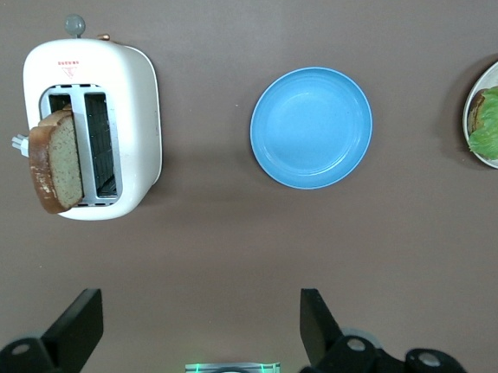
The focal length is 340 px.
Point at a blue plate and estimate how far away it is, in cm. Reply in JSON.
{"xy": [312, 119], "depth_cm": 55.6}
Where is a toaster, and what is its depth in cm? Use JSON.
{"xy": [104, 78], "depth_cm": 38.5}
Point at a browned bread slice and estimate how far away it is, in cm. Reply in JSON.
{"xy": [52, 139], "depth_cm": 34.6}
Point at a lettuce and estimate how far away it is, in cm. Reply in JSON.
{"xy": [483, 139], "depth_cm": 55.4}
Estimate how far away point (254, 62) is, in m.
0.537
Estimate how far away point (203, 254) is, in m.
0.621
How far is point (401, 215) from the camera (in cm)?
60.7
